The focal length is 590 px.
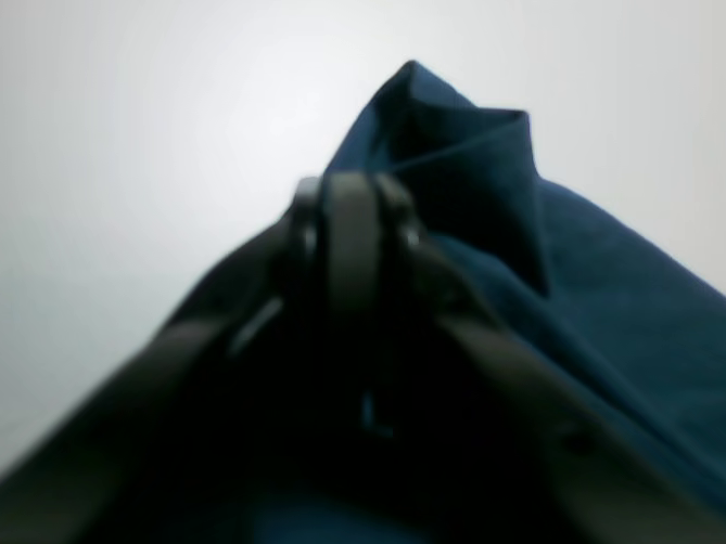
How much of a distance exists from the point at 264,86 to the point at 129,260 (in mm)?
72

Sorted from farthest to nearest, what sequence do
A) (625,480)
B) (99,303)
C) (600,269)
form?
(600,269) → (99,303) → (625,480)

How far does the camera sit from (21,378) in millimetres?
145

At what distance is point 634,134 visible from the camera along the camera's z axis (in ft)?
0.790

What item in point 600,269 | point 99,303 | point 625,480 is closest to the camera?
point 625,480

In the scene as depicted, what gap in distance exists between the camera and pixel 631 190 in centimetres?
23.1

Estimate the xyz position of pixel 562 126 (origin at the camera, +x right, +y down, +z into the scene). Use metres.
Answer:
(0.076, -0.056, 0.228)

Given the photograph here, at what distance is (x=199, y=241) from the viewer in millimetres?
168

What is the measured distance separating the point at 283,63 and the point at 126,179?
6.6 cm

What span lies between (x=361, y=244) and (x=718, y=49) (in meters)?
0.257

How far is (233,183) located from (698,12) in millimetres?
240

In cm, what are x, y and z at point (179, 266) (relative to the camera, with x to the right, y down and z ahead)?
(-5.2, -0.2, 16.5)

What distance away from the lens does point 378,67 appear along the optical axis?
0.206 m

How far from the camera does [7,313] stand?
14.6 cm

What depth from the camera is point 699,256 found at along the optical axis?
0.233m

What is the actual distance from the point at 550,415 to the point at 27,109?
0.527ft

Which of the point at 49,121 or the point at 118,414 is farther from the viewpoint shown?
the point at 49,121

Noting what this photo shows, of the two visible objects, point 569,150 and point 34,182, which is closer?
point 34,182

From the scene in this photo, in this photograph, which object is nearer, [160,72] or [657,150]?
[160,72]

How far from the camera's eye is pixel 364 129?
0.636ft

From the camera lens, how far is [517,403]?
70 millimetres

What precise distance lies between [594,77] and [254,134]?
0.146 m

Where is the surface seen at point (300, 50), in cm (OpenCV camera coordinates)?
(-2.2, -7.5, 19.7)
